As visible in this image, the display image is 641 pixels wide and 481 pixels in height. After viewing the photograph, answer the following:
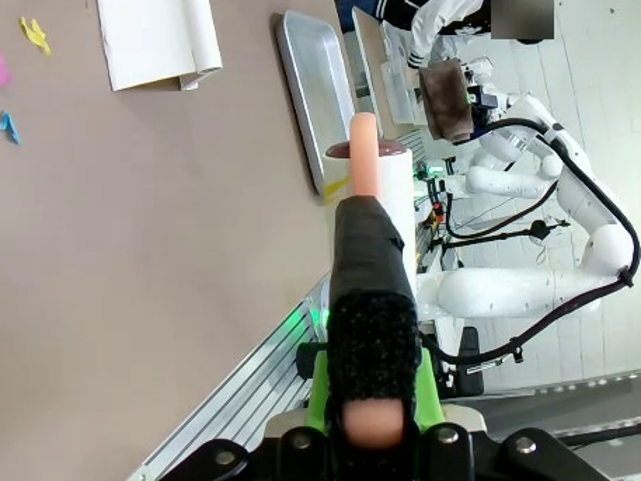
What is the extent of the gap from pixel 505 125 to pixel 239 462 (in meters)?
1.167

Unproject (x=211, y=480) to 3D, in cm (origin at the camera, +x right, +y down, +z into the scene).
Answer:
(-2.1, 4.6, 9.0)

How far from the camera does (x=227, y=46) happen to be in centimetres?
67.7

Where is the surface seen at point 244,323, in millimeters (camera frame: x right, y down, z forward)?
(-95, 104, 632)

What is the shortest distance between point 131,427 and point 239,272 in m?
0.258

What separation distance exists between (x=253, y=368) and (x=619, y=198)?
3453 mm

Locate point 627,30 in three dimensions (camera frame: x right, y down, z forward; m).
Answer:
(2.218, -1.498, 2.990)

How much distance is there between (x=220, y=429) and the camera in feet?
2.499

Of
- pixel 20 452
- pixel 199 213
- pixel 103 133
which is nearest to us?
pixel 20 452

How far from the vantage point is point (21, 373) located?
32.7 centimetres

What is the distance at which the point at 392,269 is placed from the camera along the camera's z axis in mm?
119

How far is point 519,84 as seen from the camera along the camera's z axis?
3.388 m

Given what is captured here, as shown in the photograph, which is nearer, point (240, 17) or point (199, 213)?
point (199, 213)

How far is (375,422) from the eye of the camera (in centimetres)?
10.3

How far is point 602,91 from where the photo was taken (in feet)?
10.468

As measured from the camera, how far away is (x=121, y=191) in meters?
0.460

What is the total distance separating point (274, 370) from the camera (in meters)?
0.953

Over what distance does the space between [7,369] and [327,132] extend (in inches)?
31.05

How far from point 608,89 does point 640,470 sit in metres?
2.717

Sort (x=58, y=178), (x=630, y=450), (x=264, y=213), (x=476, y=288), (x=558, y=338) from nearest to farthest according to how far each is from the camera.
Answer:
(x=58, y=178)
(x=264, y=213)
(x=476, y=288)
(x=630, y=450)
(x=558, y=338)

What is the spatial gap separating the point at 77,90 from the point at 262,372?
0.638 metres

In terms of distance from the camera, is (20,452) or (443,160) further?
(443,160)

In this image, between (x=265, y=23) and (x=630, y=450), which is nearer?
(x=265, y=23)
